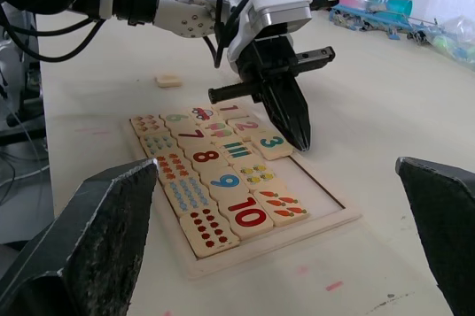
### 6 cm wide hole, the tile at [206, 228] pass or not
yes

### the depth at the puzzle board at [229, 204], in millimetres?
About 239 mm.

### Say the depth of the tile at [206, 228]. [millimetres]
Roughly 219 mm.

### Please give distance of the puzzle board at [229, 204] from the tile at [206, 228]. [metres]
Straight line: 0.027 m.

